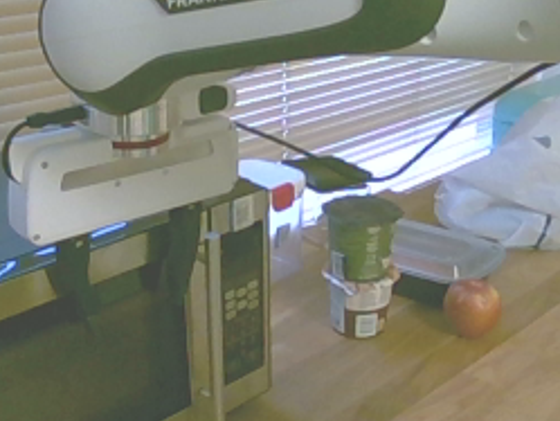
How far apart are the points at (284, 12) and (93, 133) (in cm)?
25.7
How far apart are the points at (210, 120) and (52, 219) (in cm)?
14.9
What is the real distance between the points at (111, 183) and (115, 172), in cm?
1.0
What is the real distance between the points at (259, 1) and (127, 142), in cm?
24.8
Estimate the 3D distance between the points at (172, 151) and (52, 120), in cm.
10.6
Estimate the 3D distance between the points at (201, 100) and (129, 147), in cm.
6.8
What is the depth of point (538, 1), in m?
0.419
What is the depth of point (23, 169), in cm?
64.7
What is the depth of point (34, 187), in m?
0.651
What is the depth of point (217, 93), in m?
0.708
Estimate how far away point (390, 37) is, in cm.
43.7
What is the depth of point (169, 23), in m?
0.488
